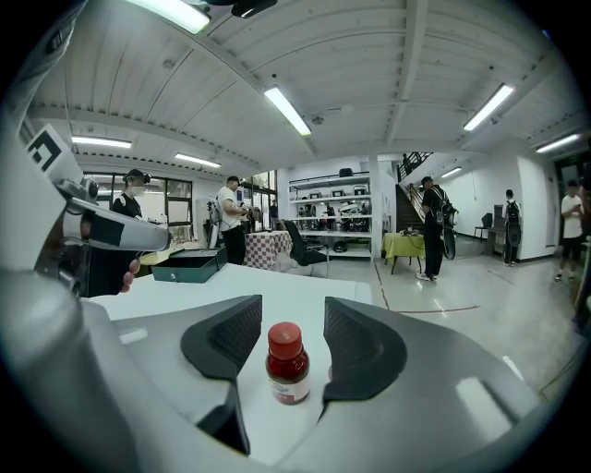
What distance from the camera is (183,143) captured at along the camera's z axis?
214.7 centimetres

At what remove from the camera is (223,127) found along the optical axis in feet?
7.17

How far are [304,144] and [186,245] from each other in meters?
4.49

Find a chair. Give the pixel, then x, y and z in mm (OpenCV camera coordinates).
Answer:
(303, 247), at (125, 192, 1768)

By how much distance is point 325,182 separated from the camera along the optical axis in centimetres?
311.1

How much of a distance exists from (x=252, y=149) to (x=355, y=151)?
268.8 cm

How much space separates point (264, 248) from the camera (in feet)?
7.10

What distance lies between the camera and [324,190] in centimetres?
372.2

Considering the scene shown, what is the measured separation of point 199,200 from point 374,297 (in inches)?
205.71

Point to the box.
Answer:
(189, 266)

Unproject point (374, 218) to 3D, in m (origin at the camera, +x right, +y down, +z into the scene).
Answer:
(1.869, -0.314, 2.951)

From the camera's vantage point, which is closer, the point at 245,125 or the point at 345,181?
the point at 245,125

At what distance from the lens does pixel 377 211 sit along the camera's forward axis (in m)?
2.92

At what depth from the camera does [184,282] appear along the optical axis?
40.7cm

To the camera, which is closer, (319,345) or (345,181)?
(319,345)

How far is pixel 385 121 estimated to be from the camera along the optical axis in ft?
6.67

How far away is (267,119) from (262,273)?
2.84 metres

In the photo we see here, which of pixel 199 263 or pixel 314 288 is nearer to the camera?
pixel 314 288

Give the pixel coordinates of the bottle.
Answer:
(287, 364)

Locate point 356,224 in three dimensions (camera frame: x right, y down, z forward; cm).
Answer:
(177.8, -20.0, 370.9)
